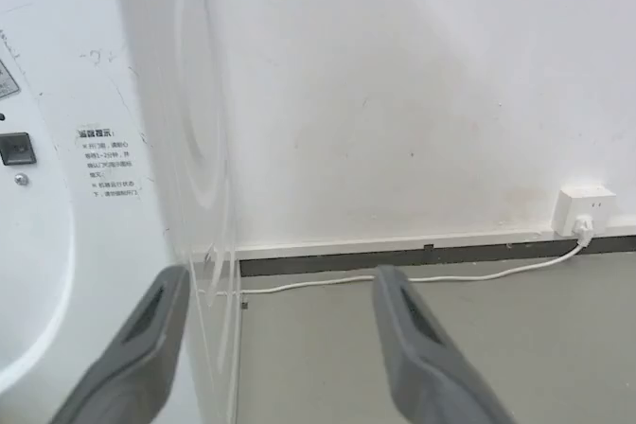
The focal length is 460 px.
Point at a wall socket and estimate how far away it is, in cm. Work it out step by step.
Location: (589, 200)
Edge pixels: (555, 211), (611, 211)
Size in pixels = 611 - 555 = 56 px
True size ≈ 10.6 cm
Depth = focal length · true size / size in pixels = 460 · 10.6 / 56 = 87.1 cm
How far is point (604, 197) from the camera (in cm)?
88.0
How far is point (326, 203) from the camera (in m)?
0.911
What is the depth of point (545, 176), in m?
0.887
